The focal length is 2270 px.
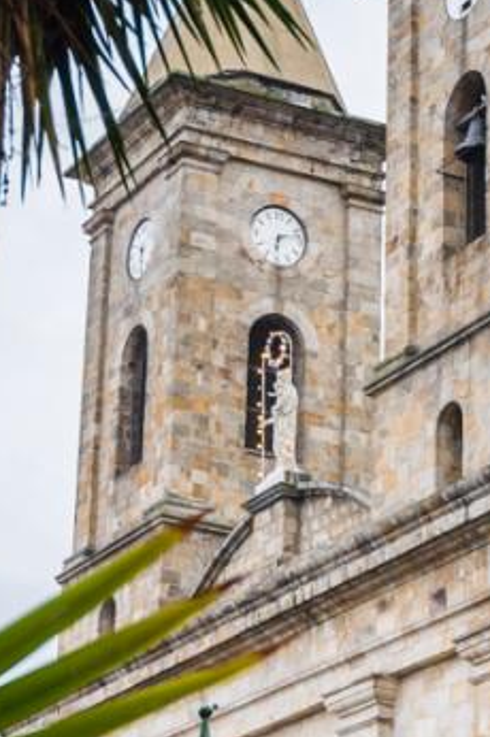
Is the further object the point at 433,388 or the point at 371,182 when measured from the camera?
the point at 371,182

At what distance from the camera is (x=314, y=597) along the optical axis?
1187 inches

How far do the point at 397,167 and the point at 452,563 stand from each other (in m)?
7.44

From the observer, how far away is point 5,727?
202 centimetres

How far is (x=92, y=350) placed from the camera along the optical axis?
4246 cm

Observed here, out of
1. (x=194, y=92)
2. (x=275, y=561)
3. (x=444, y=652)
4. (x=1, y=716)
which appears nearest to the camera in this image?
(x=1, y=716)

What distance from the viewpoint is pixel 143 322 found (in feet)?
135

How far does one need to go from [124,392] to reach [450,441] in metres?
12.2

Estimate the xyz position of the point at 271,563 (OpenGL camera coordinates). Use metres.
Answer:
(0.39, -2.86, -33.39)

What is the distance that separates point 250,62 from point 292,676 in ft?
52.0

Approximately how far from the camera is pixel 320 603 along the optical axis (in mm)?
30184

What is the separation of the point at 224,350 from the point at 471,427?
11.3m

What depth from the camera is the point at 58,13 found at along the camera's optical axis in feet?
17.6

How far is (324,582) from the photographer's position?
30.0m

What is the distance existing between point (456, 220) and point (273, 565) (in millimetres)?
5659

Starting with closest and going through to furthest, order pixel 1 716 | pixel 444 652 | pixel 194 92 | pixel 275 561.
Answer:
pixel 1 716 < pixel 444 652 < pixel 275 561 < pixel 194 92

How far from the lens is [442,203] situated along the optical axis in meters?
31.7

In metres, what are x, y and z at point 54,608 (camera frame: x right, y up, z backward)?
(-0.17, -0.21, -1.99)

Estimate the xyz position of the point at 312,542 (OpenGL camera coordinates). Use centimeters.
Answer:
(100, -257, -3362)

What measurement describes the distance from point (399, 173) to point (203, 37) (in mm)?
27492

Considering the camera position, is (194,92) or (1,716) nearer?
(1,716)

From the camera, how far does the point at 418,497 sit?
98.0 ft

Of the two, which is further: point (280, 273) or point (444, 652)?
point (280, 273)
